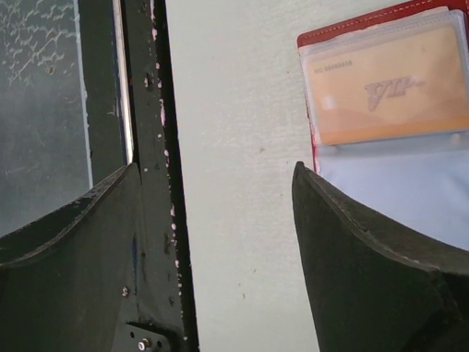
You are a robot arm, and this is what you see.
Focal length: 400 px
Which sideways direction, as seen in the image, moves the gripper toward the wallet?
Right
Hey, the gripper's getting a bit close to the gold card — which way should it scoot sideways to back off?
Left
